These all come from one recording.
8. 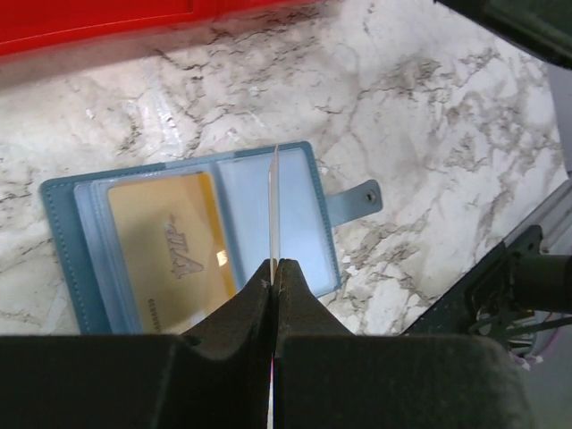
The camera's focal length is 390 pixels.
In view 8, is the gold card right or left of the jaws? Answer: left
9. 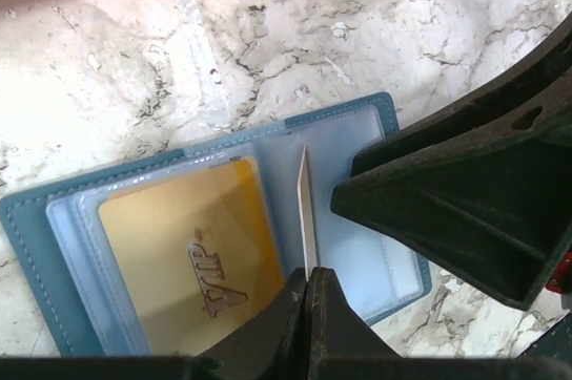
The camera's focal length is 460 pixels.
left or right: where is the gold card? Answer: left
